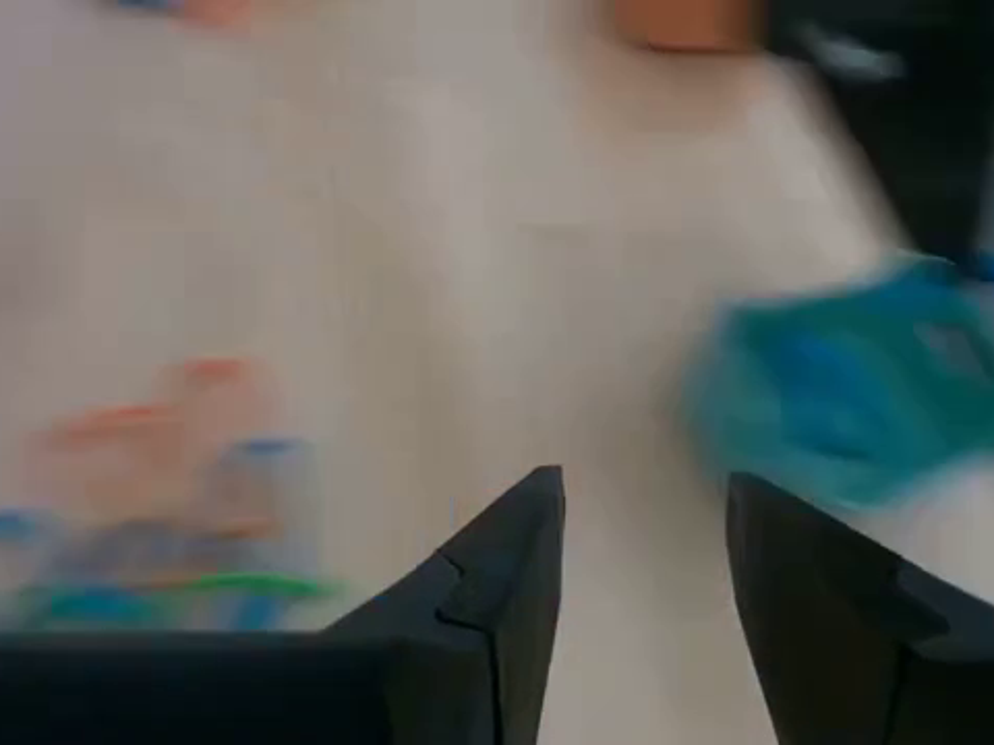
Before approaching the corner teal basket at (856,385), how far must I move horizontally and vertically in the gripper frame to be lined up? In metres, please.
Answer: Right 0.128 metres, then down 0.071 metres.
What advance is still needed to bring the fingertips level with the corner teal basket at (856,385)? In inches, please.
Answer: 8.9 inches.
